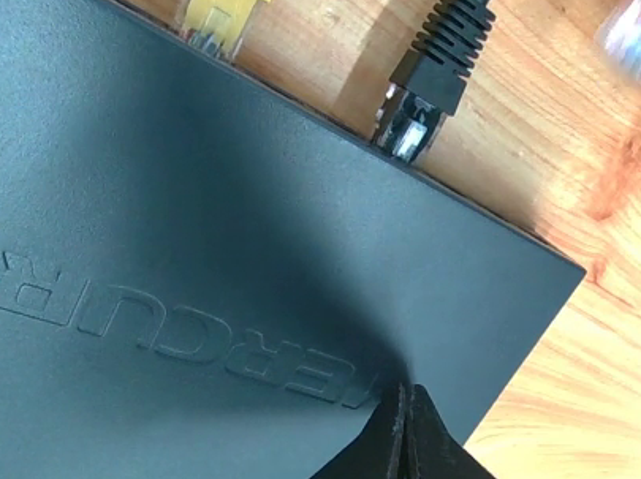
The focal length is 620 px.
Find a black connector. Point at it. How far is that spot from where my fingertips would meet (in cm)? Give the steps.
Where the fingertips would meet: at (403, 398), depth ~ 14.9 cm
Black connector: at (431, 75), depth ~ 12.3 cm
Ahead = object depth - fingertip depth = 12.3 - 14.9 = -2.6 cm
Right of the fingertips ~ 0.6 cm
Down from the fingertips ~ -6.8 cm
Total distance = sqrt(ahead**2 + right**2 + down**2) = sqrt((-2.6)**2 + 0.6**2 + (-6.8)**2) = 7.3 cm
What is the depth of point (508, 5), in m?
0.137
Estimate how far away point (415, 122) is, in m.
0.126
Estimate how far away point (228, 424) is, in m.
0.133
